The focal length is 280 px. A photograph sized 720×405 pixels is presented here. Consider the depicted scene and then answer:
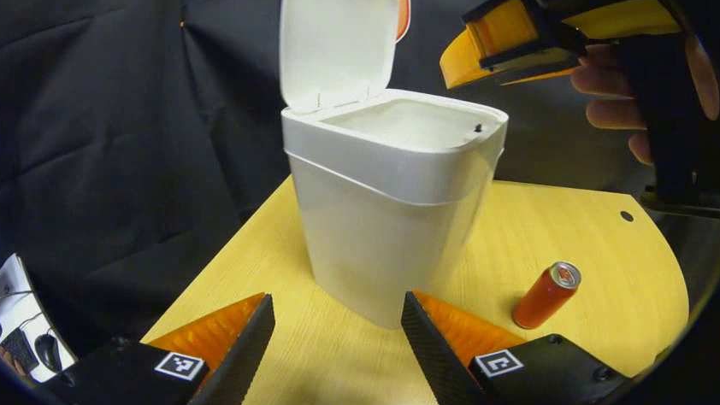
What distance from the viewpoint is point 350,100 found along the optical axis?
315mm

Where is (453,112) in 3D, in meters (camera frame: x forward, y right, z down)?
(0.313, 0.120, -0.127)

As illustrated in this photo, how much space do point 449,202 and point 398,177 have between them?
0.044 meters

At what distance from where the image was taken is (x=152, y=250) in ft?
1.990

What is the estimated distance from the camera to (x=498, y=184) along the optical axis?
657 mm

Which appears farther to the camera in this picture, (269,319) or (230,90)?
(230,90)

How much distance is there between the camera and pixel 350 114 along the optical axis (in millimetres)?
300

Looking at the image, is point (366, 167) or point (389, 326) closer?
point (366, 167)

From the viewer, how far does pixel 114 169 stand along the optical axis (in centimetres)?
45.7

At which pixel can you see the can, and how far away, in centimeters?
(545, 296), 27.1 centimeters

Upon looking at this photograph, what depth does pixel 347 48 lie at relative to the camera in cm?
26.9

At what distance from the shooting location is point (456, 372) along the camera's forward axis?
0.075 meters

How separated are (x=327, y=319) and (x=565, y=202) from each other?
641 mm

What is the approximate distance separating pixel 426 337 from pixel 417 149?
12.4cm

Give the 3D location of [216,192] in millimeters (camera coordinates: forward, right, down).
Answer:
(722, -417, -29)

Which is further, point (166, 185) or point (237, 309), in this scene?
point (166, 185)

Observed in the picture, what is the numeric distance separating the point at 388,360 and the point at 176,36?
2.820 feet

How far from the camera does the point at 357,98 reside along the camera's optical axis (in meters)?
0.322
